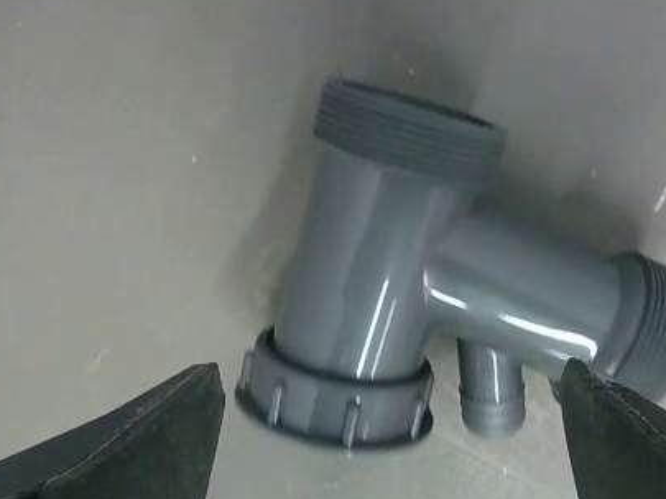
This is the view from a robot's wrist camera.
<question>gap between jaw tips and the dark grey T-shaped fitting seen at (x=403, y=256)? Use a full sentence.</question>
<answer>The fingertips are 4.6 centimetres from the dark grey T-shaped fitting.</answer>
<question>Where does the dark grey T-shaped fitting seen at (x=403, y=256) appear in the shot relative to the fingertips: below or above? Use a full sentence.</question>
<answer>In the shot, the dark grey T-shaped fitting seen at (x=403, y=256) is above the fingertips.</answer>
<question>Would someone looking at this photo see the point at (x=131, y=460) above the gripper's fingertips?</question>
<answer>No.</answer>
